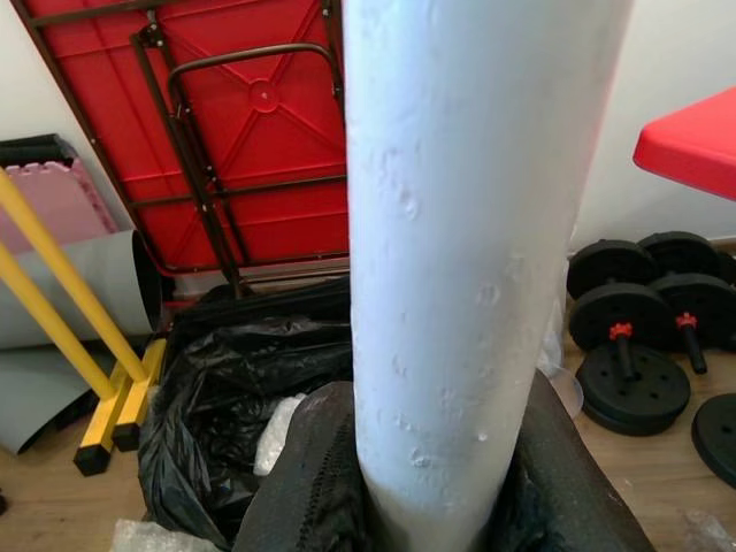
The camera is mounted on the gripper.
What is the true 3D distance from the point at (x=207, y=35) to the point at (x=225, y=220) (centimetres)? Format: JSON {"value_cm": 38.7}
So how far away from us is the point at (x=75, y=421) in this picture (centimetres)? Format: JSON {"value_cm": 112.2}
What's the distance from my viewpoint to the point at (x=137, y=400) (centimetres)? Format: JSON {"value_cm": 107.3}
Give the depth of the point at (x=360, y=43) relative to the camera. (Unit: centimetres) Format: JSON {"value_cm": 4.9}
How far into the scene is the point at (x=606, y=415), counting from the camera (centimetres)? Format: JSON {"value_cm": 87.3}
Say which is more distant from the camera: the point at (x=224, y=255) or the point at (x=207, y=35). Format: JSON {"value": "point at (x=224, y=255)"}
